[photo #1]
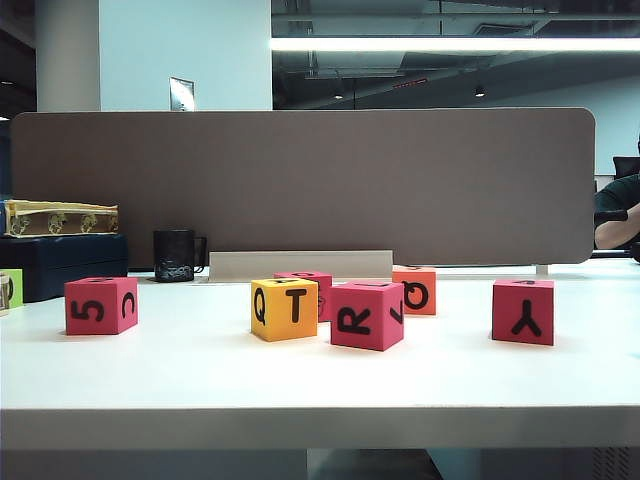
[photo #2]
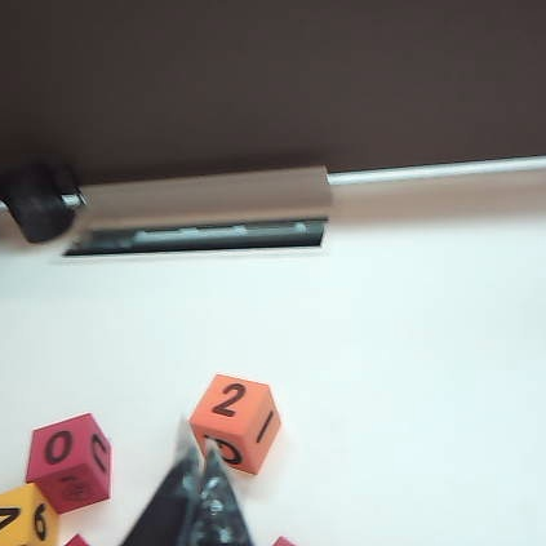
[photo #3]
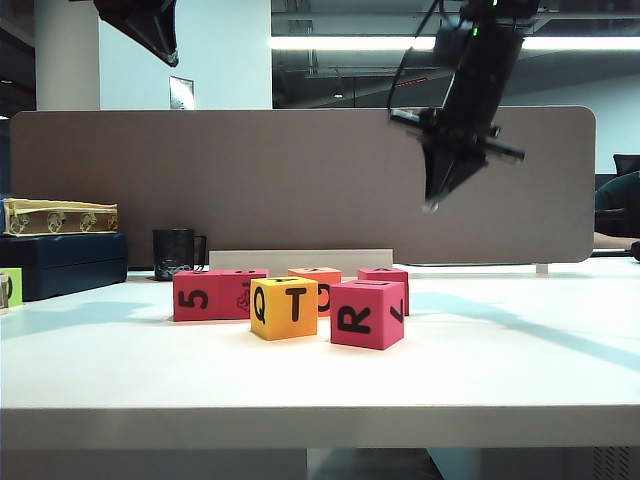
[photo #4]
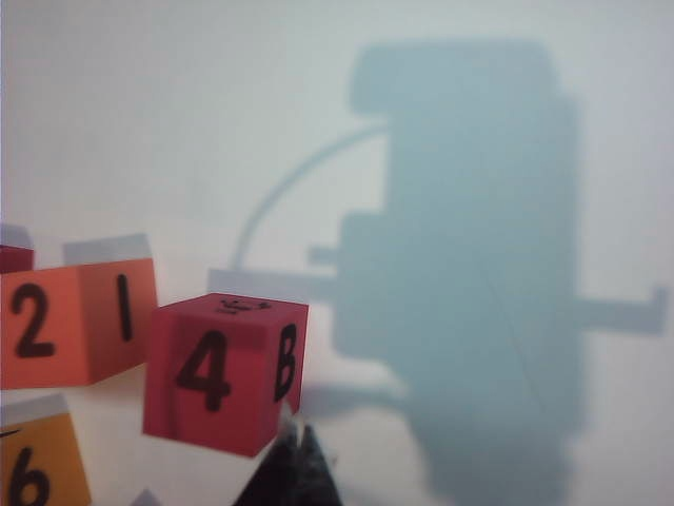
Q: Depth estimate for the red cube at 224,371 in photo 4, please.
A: 7.1 inches
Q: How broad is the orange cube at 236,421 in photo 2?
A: 2.8 inches
